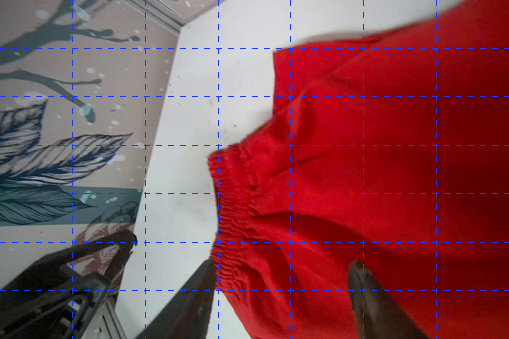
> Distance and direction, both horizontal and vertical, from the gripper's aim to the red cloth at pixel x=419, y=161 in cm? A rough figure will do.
Roughly 11 centimeters right and 1 centimeter up.
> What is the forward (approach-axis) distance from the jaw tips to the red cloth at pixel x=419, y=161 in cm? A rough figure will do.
It's 8 centimeters.
